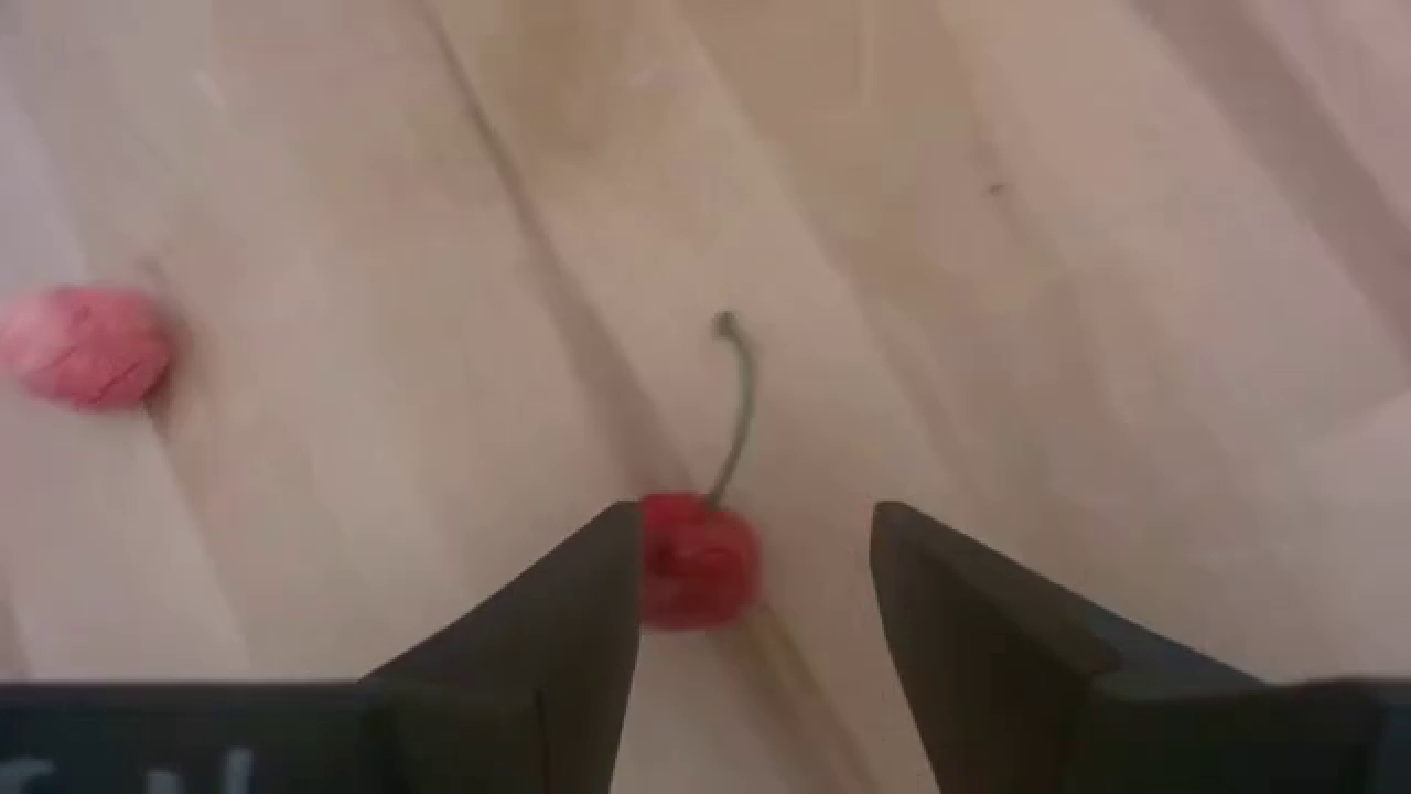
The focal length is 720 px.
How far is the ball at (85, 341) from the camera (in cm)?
14.8
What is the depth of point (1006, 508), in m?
0.131
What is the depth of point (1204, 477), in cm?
12.8
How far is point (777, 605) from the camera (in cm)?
13.3
